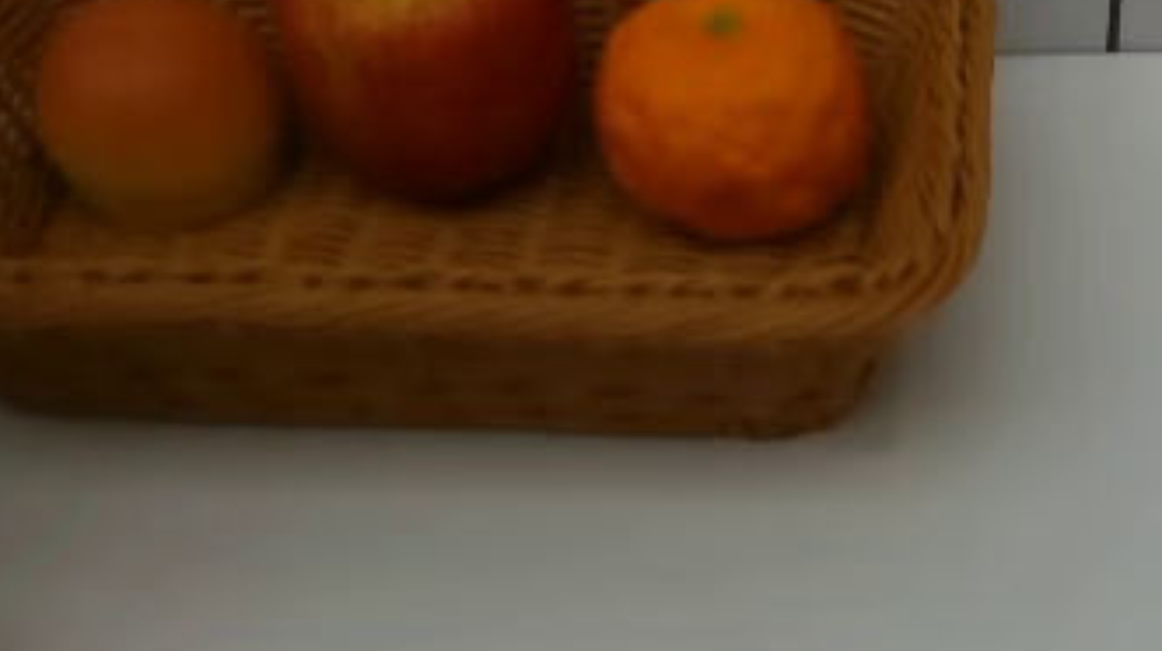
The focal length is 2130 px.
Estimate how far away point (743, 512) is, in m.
0.55
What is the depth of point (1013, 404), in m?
0.58
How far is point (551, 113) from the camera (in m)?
0.61
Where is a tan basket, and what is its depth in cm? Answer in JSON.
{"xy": [341, 306], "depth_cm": 50.0}
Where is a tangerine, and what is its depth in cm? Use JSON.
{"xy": [729, 92], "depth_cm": 56.7}
